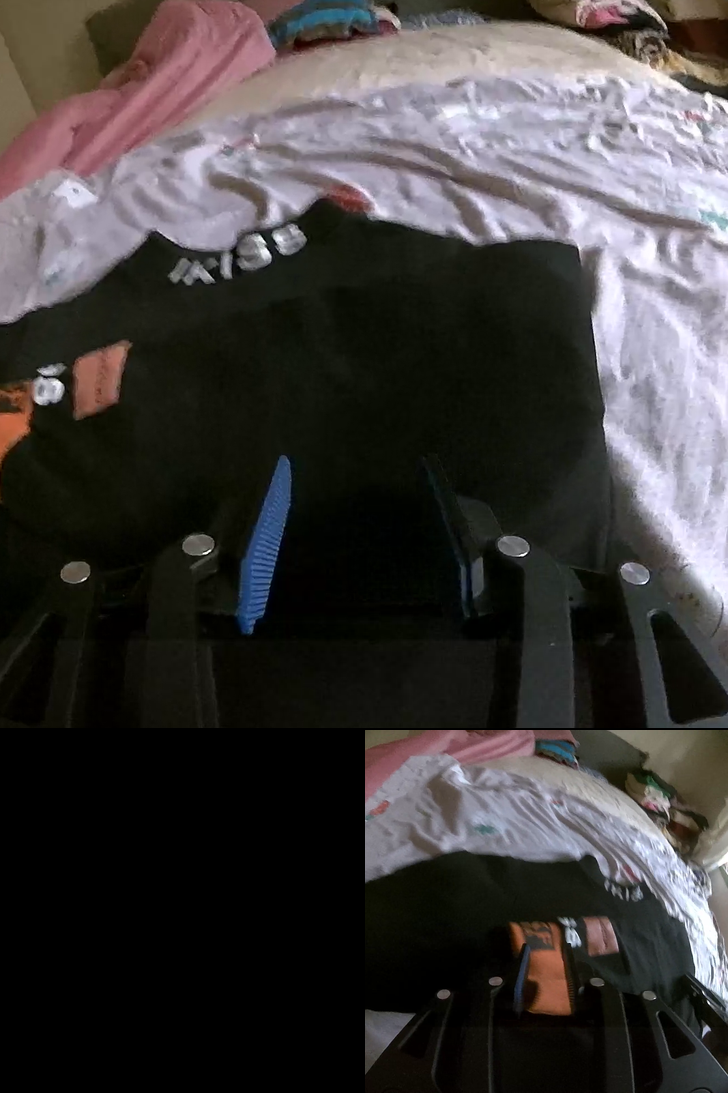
The depth of the pale floral sheet at (700, 256) is 0.192 m.
In this image, the depth of the pink blanket at (86, 120) is roughly 0.695 m.
The distance from the camera to point (53, 412) is 0.191 m.
